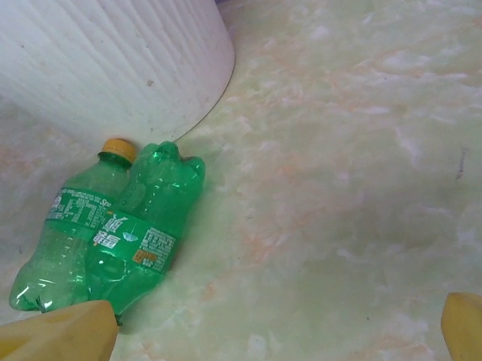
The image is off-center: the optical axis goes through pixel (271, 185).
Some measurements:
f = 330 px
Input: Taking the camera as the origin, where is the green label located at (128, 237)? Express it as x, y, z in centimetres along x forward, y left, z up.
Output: (23.5, 10.3, -3.7)
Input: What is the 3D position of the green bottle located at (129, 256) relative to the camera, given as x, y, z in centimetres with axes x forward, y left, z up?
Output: (23.2, 10.1, -5.0)
